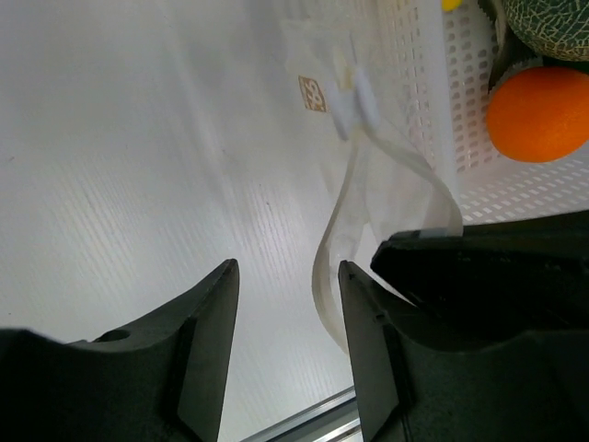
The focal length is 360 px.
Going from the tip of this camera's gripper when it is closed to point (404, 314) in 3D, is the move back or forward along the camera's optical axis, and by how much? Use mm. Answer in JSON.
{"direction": "back", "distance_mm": 60}

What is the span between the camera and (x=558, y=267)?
0.283 feet

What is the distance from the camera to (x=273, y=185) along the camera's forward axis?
28.4 centimetres

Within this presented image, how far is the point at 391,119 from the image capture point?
0.297m

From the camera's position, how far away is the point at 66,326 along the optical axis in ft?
0.855

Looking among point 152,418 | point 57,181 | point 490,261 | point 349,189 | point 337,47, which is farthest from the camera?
point 349,189

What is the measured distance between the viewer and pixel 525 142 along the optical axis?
0.283m

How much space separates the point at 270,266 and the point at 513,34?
273mm

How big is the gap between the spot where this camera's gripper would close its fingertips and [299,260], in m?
0.160

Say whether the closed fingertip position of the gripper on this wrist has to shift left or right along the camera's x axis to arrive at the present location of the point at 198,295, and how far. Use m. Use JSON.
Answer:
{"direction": "left", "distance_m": 0.026}

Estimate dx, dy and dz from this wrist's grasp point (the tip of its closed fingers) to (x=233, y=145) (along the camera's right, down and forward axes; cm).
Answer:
(-4.4, -7.8, 11.6)

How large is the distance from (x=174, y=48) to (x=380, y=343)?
0.234 m

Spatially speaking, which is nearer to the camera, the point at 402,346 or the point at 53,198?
the point at 402,346

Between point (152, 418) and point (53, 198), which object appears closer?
point (152, 418)

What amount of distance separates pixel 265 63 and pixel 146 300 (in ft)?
0.651

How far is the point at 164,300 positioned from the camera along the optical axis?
0.917ft

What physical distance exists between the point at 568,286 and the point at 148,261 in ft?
0.831

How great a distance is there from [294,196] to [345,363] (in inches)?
7.12

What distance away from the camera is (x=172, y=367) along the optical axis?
66 mm

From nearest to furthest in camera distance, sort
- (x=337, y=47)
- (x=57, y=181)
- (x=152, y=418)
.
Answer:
(x=152, y=418) < (x=57, y=181) < (x=337, y=47)

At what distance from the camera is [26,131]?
222 mm

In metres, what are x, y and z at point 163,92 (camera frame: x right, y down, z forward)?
(-0.090, -0.089, 0.242)

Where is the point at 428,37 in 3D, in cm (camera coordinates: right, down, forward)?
(6.8, -9.7, 18.4)

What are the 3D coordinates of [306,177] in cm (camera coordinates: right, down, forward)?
(0.9, -3.8, 29.1)

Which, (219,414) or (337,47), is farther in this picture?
(337,47)

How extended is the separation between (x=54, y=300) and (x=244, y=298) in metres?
0.138

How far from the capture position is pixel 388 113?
0.972 ft
